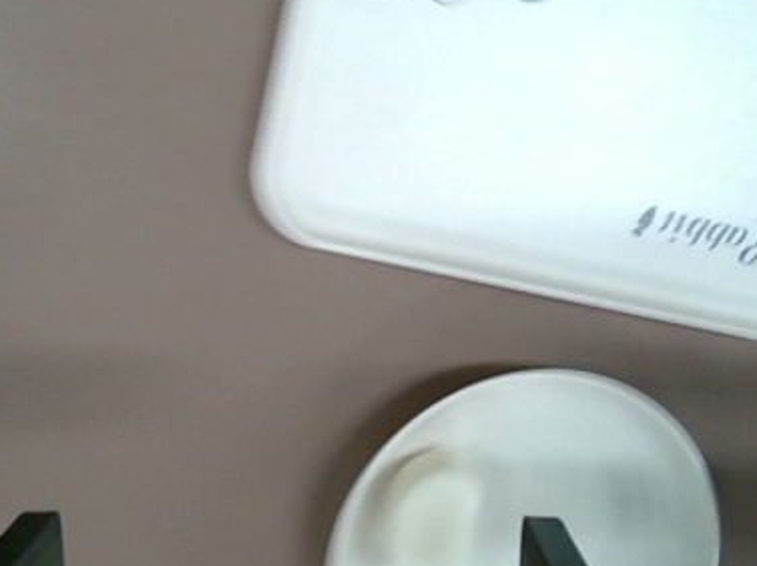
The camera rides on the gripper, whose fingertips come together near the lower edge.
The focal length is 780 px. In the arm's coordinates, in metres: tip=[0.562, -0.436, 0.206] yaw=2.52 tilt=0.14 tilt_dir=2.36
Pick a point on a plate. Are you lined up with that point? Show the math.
Plate: at (575, 480)
Going straight down, the gripper lands at: (259, 351)
Gap right in the picture ≈ 0.159 m
Gap up in the picture ≈ -0.074 m
Picture right, in the arm's axes = (cos(yaw), sin(yaw)) = (cos(2.52), sin(2.52)) = (-0.813, 0.582)
Picture up, in the arm's axes = (-sin(yaw), cos(yaw)) = (-0.582, -0.813)
Move = gap right * picture right + gap up * picture up = 0.159 * (-0.813, 0.582) + (-0.074) * (-0.582, -0.813) = (-0.086, 0.153) m
Goal = tip + move = (0.562, -0.436) + (-0.086, 0.153) = (0.476, -0.283) m
Length of the move = sqrt((-0.086)^2 + 0.153^2) = 0.176 m
Lined up (within 0.02 m)? 0.176 >= 0.02, so no
